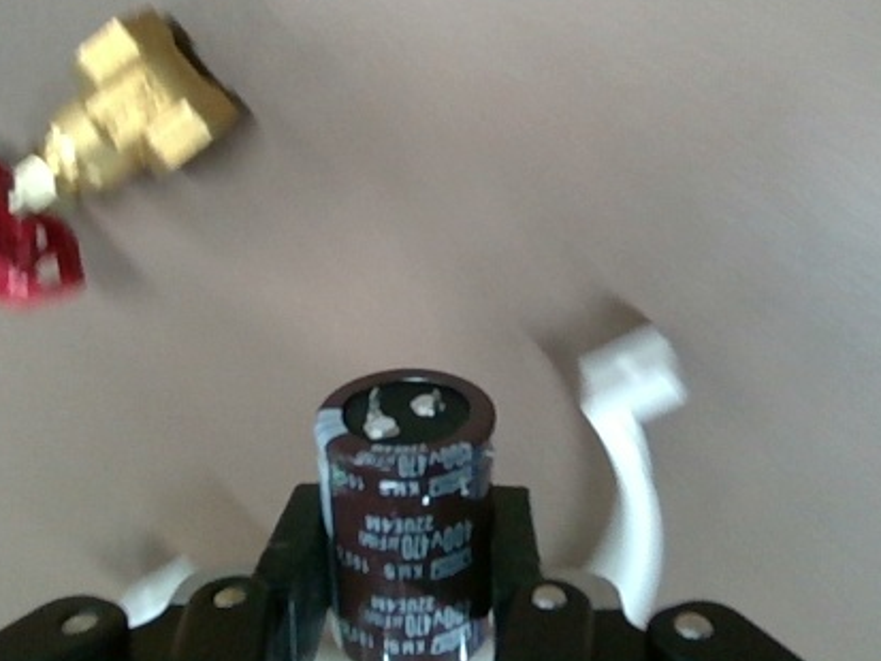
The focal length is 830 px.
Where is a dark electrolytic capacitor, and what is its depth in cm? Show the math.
Position in the image: (404, 433)
Opposite edges: (327, 524), (489, 524)
Size in pixels = 489 - 327 = 162 px
Real size ~ 2.8 cm
Depth = focal length * real size / size in pixels = 830 * 2.8 / 162 = 14.3 cm
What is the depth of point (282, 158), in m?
0.225
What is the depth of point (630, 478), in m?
0.227
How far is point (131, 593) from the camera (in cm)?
28.6
